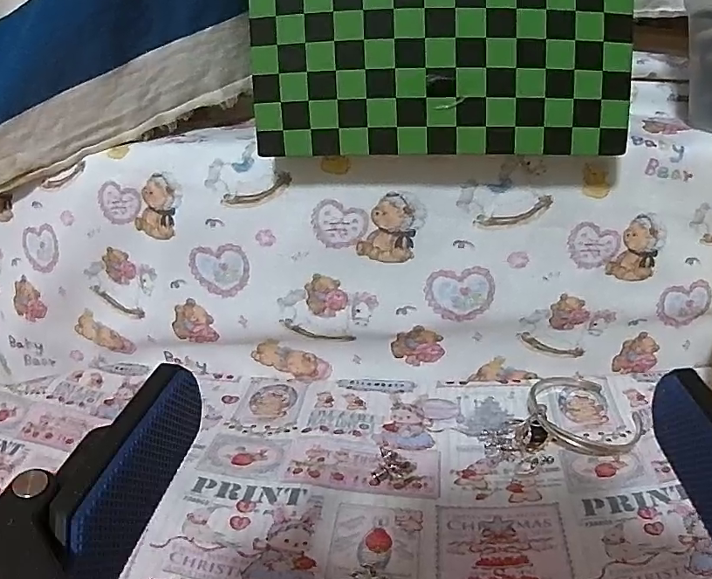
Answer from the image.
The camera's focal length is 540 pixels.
How far does the spot at pixel (140, 275) lie from the point of view of this shot? Tell me briefly.
It's about 306 millimeters away.
Camera distance of the spot at pixel (16, 299)? Tell me briefly.
About 323 millimeters.
Looking at this photo, what's the depth of the spot at pixel (447, 109)? Tell me briefly.
It's about 220 millimeters away.
